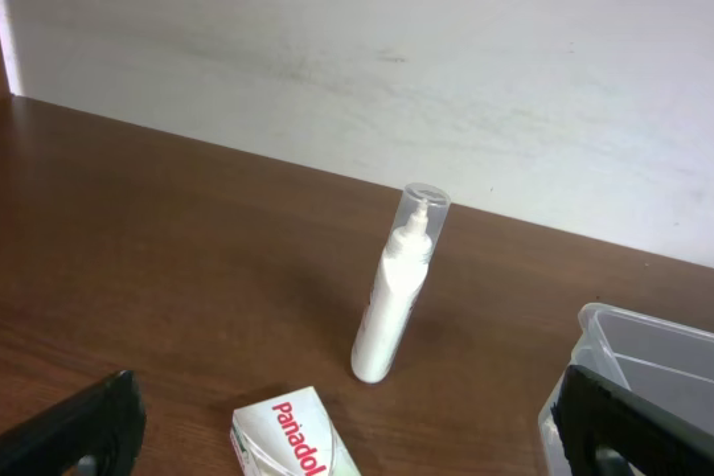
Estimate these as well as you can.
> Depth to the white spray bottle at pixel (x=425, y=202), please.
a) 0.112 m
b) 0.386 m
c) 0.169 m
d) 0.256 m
d
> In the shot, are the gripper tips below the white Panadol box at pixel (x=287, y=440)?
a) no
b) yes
a
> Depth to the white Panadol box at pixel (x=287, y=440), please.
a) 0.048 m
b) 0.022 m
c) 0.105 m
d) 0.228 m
d
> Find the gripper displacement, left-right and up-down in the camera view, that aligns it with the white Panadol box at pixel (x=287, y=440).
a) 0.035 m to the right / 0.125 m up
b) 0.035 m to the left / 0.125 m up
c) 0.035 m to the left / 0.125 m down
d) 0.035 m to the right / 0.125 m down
c
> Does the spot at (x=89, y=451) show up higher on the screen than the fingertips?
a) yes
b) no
b
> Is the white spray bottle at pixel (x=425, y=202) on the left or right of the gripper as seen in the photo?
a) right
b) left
a
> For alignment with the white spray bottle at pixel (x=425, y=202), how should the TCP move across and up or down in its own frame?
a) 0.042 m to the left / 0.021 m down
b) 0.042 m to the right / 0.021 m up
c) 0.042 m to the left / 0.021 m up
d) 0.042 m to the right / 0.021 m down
d
